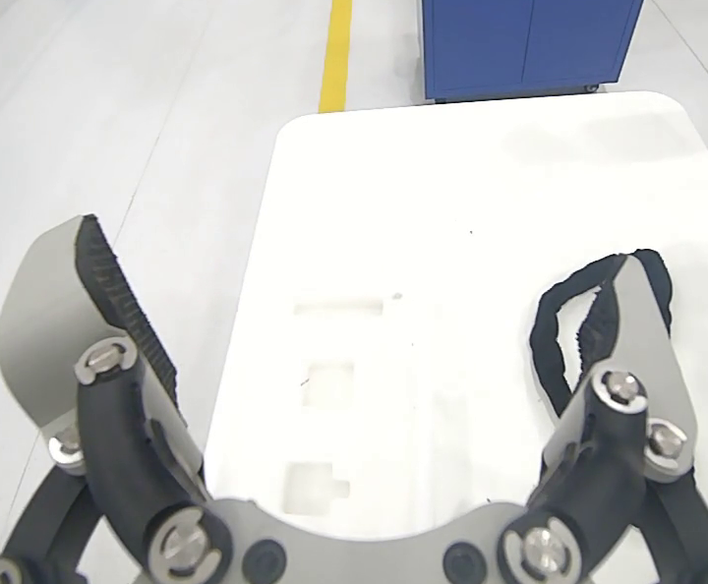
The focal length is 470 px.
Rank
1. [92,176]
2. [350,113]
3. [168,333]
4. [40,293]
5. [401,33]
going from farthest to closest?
[401,33], [92,176], [168,333], [350,113], [40,293]

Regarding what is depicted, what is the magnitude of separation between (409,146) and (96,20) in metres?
2.48

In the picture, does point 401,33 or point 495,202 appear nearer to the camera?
point 495,202

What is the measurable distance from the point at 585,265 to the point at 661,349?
0.46 metres

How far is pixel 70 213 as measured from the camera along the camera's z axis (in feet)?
5.07

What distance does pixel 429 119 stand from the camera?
2.230 feet

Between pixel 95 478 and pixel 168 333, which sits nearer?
pixel 95 478

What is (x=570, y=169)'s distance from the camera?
592 millimetres

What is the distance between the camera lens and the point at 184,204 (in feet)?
4.87

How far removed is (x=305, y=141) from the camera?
27.32 inches

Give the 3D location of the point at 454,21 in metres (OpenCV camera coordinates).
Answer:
(0.289, -0.774, 1.250)

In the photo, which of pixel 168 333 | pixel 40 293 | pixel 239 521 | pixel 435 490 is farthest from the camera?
pixel 168 333

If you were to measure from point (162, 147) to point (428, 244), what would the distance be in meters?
1.42

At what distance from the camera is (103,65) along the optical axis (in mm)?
2021

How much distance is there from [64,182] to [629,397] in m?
1.93

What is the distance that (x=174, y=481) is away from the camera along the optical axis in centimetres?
7.8

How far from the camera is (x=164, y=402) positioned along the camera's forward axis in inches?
3.64

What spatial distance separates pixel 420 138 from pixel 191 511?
65.7 cm

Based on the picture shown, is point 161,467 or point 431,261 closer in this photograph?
point 161,467

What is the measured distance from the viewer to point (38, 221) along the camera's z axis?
1549mm

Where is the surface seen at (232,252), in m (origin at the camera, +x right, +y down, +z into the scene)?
(-0.347, -0.114, 1.353)

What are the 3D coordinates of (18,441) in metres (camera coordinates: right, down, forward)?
(-0.795, 0.355, 1.149)

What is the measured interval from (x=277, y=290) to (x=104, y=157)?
1496 millimetres
